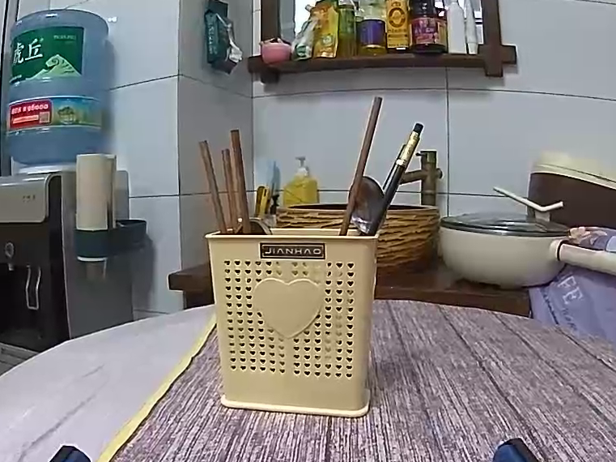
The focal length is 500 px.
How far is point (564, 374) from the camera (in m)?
0.49
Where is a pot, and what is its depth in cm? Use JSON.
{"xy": [494, 250], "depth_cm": 88.5}
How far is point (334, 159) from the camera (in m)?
1.41
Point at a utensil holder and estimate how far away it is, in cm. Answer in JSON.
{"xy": [295, 294], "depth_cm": 40.4}
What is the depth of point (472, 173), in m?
1.28
